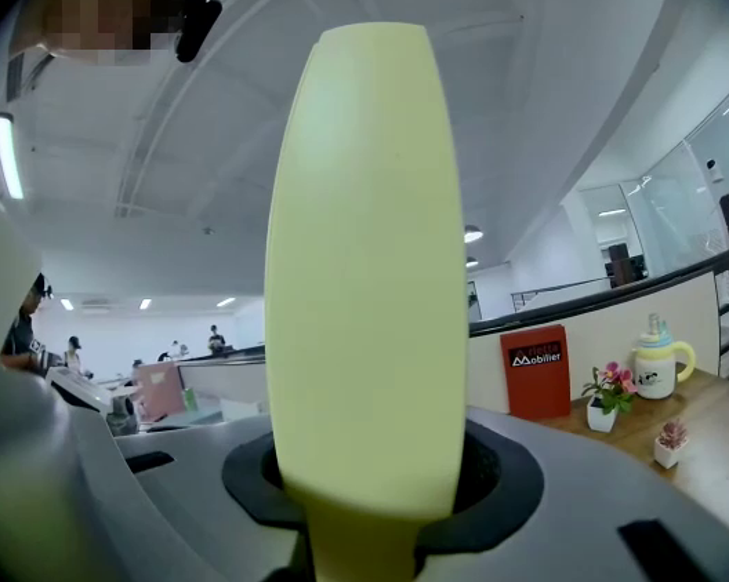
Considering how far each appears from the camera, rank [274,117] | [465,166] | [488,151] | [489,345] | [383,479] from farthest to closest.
1. [465,166]
2. [488,151]
3. [274,117]
4. [489,345]
5. [383,479]

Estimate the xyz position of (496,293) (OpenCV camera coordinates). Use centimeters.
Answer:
(371.6, 3.5, 522.7)

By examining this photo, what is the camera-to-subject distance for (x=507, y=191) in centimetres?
337.1

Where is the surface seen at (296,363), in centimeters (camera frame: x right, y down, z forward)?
(-2.0, 2.1, 5.8)

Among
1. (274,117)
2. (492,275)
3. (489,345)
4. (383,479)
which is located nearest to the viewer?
(383,479)

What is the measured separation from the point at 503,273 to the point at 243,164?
6312 millimetres

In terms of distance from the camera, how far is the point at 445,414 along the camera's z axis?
54 mm

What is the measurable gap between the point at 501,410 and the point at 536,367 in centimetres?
17.9

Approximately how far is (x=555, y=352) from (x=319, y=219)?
1.999 feet

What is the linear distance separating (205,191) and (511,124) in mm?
4611

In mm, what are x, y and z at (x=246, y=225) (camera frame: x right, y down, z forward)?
(-2197, -1221, 3551)

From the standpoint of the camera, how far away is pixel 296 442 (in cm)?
5.4

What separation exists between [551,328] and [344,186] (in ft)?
1.93

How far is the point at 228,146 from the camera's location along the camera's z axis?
6.944ft

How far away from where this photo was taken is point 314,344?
58 mm

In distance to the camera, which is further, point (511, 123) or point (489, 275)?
point (489, 275)

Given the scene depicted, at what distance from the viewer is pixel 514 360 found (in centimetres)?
44.9

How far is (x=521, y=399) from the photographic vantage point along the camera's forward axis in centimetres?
42.9

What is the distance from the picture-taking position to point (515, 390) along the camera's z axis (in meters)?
0.44

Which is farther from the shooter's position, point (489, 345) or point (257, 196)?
point (257, 196)

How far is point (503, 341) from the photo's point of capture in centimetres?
47.1

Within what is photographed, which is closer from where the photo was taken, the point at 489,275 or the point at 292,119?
the point at 292,119

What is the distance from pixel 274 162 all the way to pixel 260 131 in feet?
1.65
